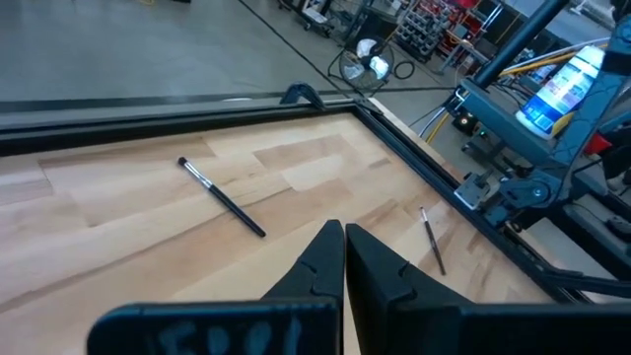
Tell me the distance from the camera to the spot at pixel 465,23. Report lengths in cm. 447cm.
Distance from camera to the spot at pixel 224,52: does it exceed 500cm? no
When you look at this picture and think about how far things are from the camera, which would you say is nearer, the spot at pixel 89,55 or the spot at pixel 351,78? That's the spot at pixel 89,55.
